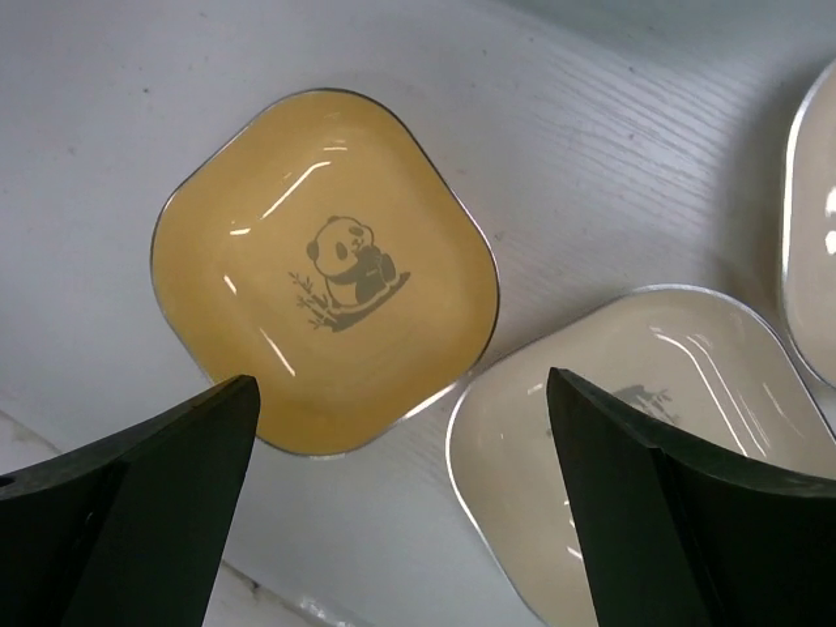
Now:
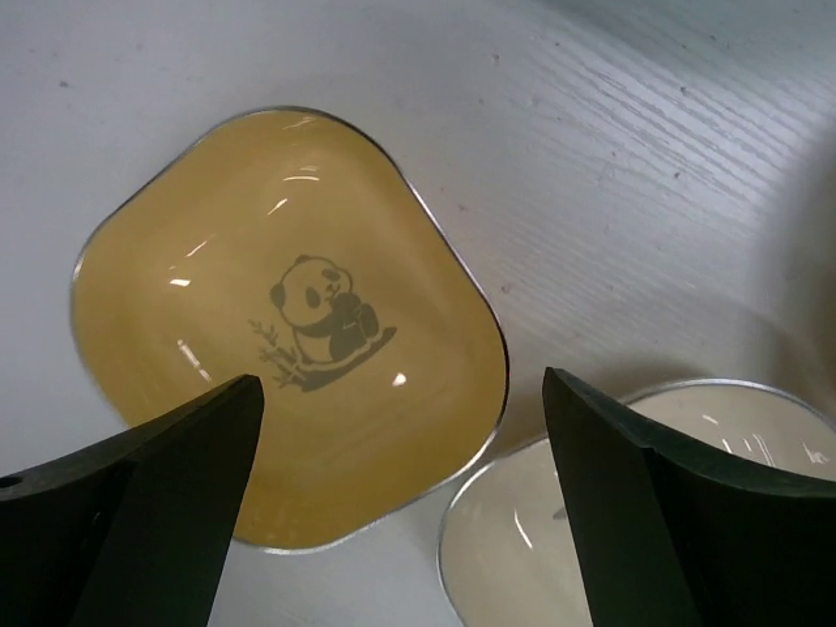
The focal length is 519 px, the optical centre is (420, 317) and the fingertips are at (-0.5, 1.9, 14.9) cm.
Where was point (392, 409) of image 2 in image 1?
[405, 342]
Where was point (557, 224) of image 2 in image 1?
[537, 180]
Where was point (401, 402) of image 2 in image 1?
[412, 336]
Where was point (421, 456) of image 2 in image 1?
[428, 377]
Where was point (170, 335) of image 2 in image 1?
[227, 285]
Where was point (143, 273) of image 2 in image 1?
[207, 234]
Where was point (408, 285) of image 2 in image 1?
[419, 236]
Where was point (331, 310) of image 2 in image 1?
[356, 260]
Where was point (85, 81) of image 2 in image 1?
[163, 87]
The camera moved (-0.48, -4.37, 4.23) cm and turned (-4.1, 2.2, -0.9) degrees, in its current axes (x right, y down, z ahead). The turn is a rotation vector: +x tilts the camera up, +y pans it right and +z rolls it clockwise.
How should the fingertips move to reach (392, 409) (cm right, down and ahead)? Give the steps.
Match in image 1: (405, 342)
Lens distortion: small
Without the rotation = (405, 342) rotated by (4.1, -2.2, 0.9) degrees = (385, 304)
Shift in y = 304 - 409 = -105 px
Pixels from centre = 304 - 317 = -13 px
Depth = (focal length * move down - pixels from centre * move ahead) / shift = (519 * (-4.37) - (-13) * 4.23) / (-105) = (-2268.03 - (-54.99)) / (-105) = -2213.04 / (-105) = 21.1 cm
Right of the camera = (x - centre x) * depth / focal length = (392 - 420) * 21.1 / 519 = -1.1 cm
Down from the camera = (y - centre y) * depth / focal length = (409 - 317) * 21.1 / 519 = 3.7 cm
From the fingertips = (right, down, depth) - fingertips = (-1.1, 3.7, 21.1) - (-0.5, 1.9, 14.9) = (-0.6, 1.8, 6.2) cm
Is that point where the fingertips would close? no
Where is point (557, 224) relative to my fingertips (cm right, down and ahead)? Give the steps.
Match in image 1: (537, 180)
Lens distortion: small
Without the rotation = (537, 180) rotated by (4.1, -2.2, 0.9) degrees = (521, 142)
Shift in y = 142 - 224 = -82 px
Pixels from centre = 142 - 317 = -175 px
Depth = (focal length * move down - pixels from centre * move ahead) / shift = (519 * (-4.37) - (-175) * 4.23) / (-82) = (-2268.03 - (-740.25)) / (-82) = -1527.78 / (-82) = 18.6 cm
Right of the camera = (x - centre x) * depth / focal length = (557 - 420) * 18.6 / 519 = 4.9 cm
Down from the camera = (y - centre y) * depth / focal length = (224 - 317) * 18.6 / 519 = -3.3 cm
From the fingertips = (right, down, depth) - fingertips = (4.9, -3.3, 18.6) - (-0.5, 1.9, 14.9) = (5.4, -5.2, 3.7) cm
Is that point where the fingertips would close? no
